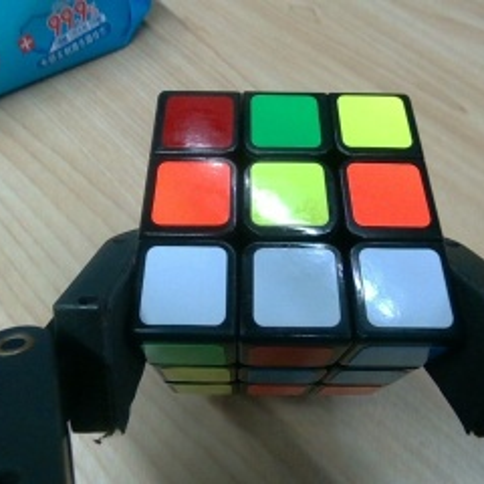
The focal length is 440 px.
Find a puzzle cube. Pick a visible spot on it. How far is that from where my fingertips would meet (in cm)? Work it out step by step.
Where the fingertips would meet: pixel (270, 267), depth ≈ 11.2 cm
Puzzle cube: pixel (291, 216), depth ≈ 7.2 cm
Ahead = object depth - fingertip depth = 7.2 - 11.2 = -4.0 cm
Right of the fingertips ≈ 0.0 cm
Down from the fingertips ≈ -1.1 cm
Total distance = √(ahead² + right² + down²) = √((-4.0)² + 0.0² + (-1.1)²) = 4.1 cm
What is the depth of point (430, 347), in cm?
6.6
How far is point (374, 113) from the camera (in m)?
0.08
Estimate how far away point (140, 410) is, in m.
0.14
